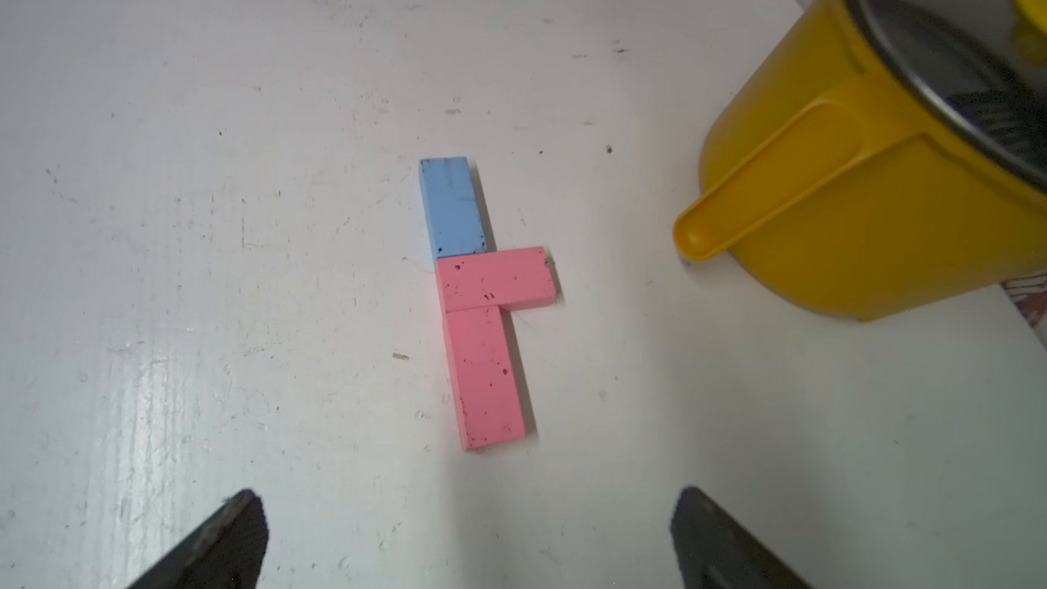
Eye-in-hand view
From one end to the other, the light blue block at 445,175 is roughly 5.7 cm.
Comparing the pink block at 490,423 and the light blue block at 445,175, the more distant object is the light blue block.
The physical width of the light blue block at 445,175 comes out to 3.0 cm.
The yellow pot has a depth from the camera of 18.0 cm.
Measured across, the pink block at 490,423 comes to 3.0 cm.
